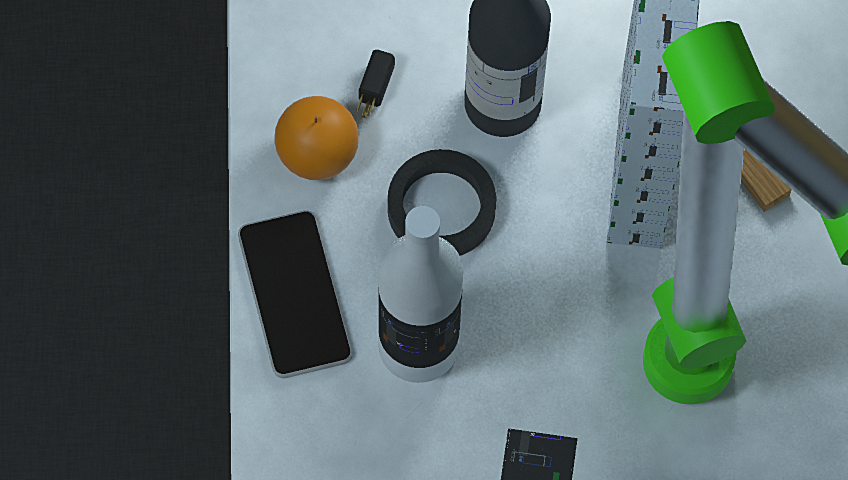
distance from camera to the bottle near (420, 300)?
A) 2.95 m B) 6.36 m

A

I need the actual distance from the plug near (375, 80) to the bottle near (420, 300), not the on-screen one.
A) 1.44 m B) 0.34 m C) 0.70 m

B

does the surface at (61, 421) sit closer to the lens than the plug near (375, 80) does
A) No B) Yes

A

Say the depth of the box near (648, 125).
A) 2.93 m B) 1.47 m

A

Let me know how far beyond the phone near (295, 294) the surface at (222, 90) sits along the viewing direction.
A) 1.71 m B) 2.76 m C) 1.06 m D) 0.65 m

C

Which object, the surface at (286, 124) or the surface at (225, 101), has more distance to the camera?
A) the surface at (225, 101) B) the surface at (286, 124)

A

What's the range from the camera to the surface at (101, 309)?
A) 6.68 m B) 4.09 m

B

